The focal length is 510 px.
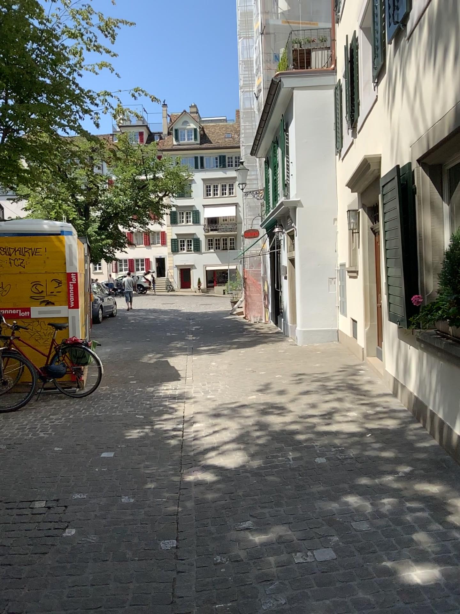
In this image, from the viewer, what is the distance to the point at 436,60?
3.79 meters

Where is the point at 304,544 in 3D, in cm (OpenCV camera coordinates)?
(40, 132, 282)

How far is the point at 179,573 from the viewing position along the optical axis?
2.66 metres

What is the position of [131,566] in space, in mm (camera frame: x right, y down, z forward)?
(-534, 1403, 2754)

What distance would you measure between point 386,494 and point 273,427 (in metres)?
1.73

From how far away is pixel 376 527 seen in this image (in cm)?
293

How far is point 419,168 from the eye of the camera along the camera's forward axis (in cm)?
452

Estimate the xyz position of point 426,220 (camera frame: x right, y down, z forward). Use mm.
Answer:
(1753, -757, 4586)

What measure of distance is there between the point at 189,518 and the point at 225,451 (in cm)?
120

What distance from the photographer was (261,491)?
3547 millimetres

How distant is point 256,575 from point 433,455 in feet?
6.33

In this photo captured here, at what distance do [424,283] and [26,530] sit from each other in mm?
3728

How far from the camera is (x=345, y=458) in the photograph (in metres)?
4.01

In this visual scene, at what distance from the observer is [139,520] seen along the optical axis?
10.7 feet

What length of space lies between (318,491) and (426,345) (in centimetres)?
156

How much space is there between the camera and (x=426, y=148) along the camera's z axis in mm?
4066

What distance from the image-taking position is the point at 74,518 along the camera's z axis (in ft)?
10.8
